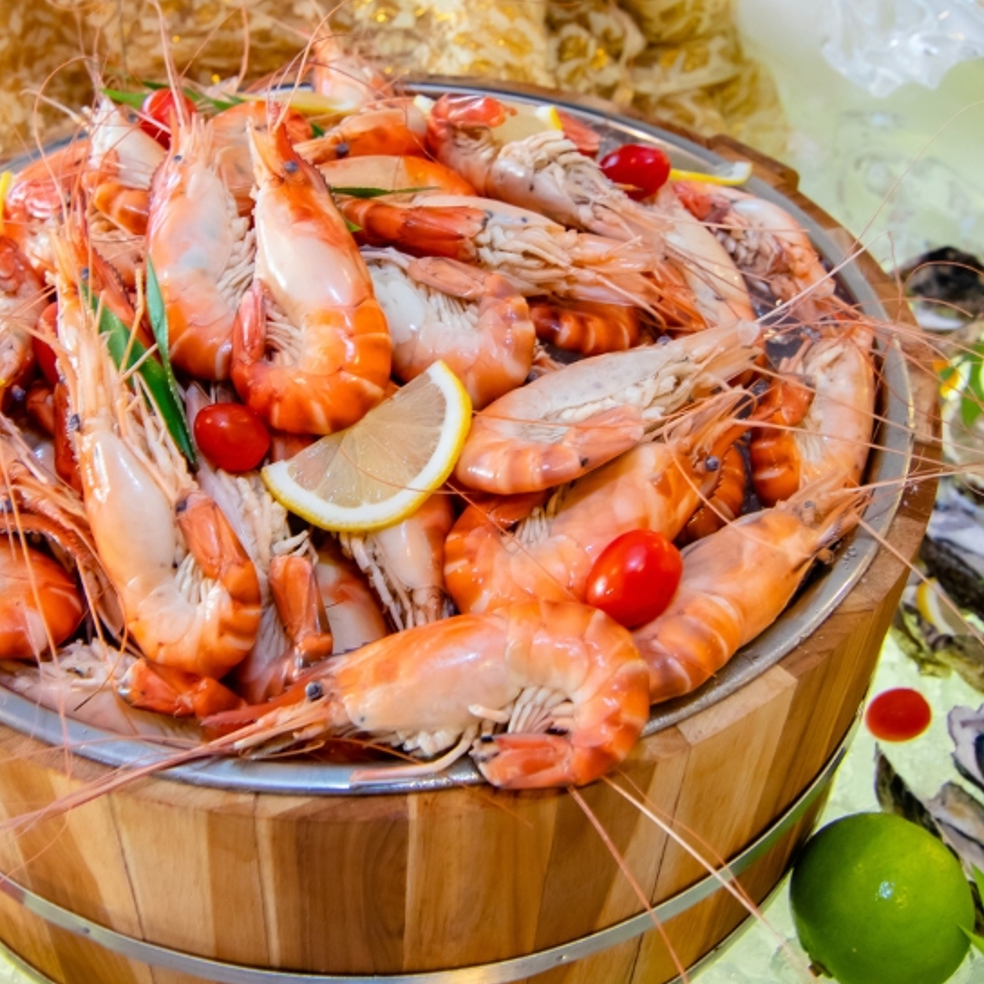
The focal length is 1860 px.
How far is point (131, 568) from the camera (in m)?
0.558
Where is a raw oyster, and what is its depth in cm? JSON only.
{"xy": [974, 655], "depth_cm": 73.2}
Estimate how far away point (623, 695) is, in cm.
51.6
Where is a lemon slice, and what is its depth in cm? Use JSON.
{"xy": [378, 458], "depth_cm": 57.4}
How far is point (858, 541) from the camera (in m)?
0.579
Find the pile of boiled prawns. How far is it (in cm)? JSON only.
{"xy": [308, 340], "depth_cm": 58.1}
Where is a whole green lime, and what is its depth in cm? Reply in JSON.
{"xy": [881, 907], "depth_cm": 60.5}
